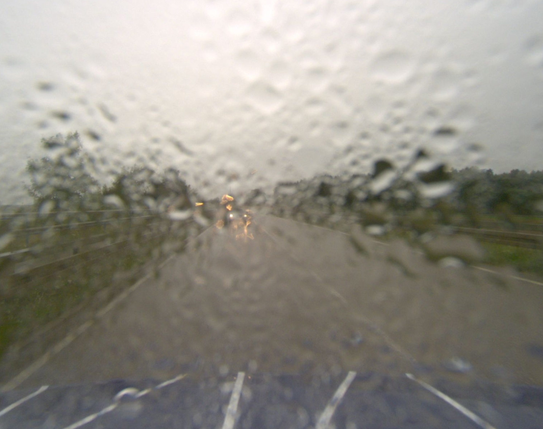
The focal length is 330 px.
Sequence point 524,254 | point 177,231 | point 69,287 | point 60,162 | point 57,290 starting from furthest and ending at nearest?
point 60,162 > point 177,231 > point 524,254 > point 69,287 > point 57,290

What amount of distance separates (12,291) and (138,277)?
3412mm

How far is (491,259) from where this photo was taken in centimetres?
830

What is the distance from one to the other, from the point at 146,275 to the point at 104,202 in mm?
15928

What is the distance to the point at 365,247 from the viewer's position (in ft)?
40.3

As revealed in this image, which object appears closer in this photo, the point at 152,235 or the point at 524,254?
the point at 524,254

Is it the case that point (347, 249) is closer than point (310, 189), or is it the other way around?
point (347, 249)

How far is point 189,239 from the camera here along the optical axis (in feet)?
52.2

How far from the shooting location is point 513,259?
783cm

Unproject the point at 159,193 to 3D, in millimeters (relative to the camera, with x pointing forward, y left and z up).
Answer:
(46980, 16857, 3152)

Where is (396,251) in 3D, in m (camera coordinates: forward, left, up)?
(11.12, -3.96, -1.19)

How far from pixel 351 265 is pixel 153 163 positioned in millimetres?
25348

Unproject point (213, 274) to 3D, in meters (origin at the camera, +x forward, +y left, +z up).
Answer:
(7.92, 1.46, -1.45)

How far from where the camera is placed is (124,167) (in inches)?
1124

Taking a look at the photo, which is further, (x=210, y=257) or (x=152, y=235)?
(x=152, y=235)

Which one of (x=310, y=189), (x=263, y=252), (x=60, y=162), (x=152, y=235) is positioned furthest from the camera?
(x=310, y=189)

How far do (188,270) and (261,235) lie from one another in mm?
9000

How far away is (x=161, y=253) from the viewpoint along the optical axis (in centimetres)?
1041

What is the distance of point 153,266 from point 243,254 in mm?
3130

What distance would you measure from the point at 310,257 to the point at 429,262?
3201 millimetres

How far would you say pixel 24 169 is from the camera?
665 inches

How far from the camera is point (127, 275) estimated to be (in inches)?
280

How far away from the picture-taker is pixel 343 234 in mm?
17031
